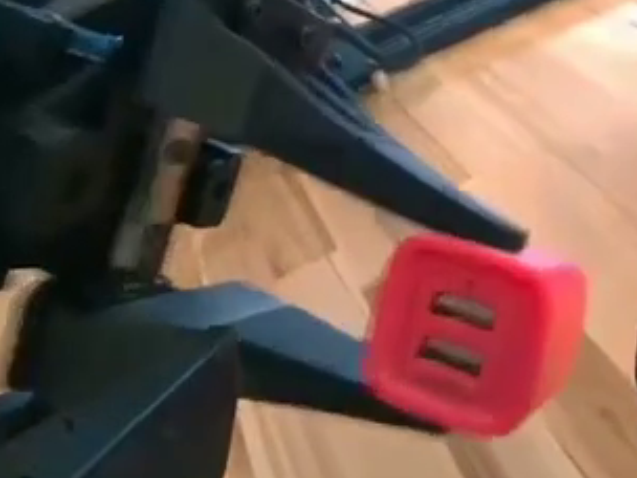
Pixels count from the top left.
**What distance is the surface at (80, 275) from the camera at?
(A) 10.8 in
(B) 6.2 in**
B

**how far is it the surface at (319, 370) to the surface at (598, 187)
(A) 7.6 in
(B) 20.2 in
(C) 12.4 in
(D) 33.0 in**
C

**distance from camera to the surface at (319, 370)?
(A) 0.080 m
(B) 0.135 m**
B

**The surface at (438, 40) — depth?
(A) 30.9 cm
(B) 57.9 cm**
B

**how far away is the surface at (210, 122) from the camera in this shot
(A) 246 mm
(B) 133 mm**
B

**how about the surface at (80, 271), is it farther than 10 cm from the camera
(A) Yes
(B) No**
A

